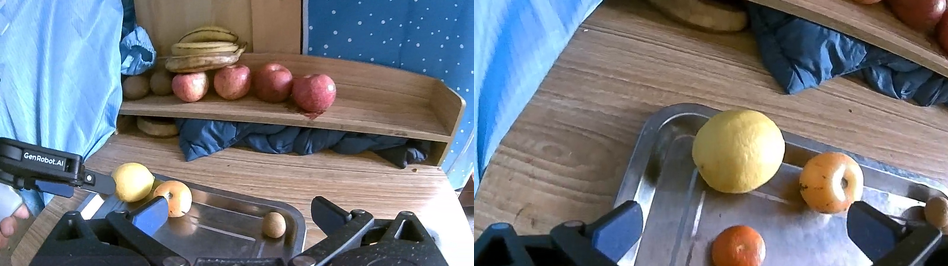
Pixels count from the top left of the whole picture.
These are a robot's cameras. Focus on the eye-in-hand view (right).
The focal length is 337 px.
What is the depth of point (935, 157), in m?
0.326
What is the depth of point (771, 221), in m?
0.228
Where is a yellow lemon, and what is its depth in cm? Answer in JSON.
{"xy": [738, 151], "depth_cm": 20.2}
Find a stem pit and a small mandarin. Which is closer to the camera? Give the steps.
Stem pit: at (844, 181), depth ≈ 22.8 cm
Small mandarin: at (738, 250), depth ≈ 18.8 cm
Depths: 18.8 < 22.8
Closer: small mandarin
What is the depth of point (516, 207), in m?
0.173
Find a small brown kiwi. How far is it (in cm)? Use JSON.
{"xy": [937, 211], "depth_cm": 26.6}
